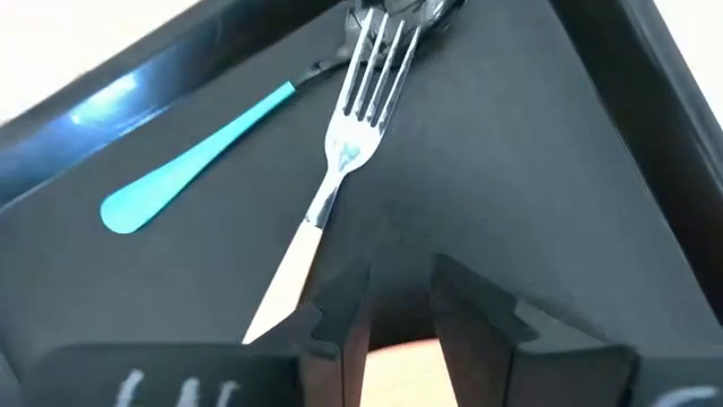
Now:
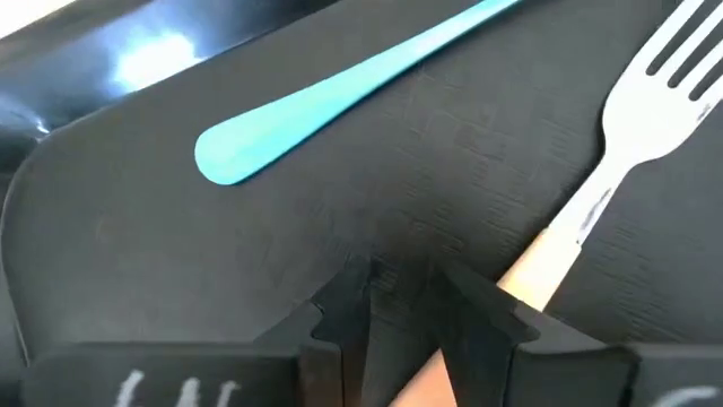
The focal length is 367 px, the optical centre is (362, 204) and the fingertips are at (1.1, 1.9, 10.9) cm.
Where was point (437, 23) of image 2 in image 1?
[246, 110]
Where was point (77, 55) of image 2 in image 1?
[14, 155]
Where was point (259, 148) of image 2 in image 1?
[146, 205]
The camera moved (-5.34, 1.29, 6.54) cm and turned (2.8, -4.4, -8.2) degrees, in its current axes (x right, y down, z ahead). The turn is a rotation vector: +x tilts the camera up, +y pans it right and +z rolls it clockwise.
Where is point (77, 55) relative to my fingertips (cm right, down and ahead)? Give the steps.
Match in image 1: (14, 155)
Lens distortion: small
Corrected for the turn = (14, 155) rotated by (-2.8, 4.4, 8.2) degrees = (75, 132)
Disparity in y = 132 − 55 = 77 px
Pixels from centre = 132 − 204 = -72 px
Depth = (focal length × move down − pixels from centre × move ahead) ÷ disparity = (367 × 1.29 − (-72) × 6.54) ÷ 77 = (473.43 − (-470.88)) ÷ 77 = 944.31 ÷ 77 = 12.3 cm
Right of the camera = (x − centre x) × depth ÷ focal length = (77 − 362) × 12.3 ÷ 367 = -9.6 cm
Down from the camera = (y − centre y) × depth ÷ focal length = (55 − 204) × 12.3 ÷ 367 = -5.0 cm
Offset = (right, down, depth) − fingertips = (-9.6, -5.0, 12.3) − (1.1, 1.9, 10.9) = (-10.7, -6.9, 1.4) cm
Between the fingers? no
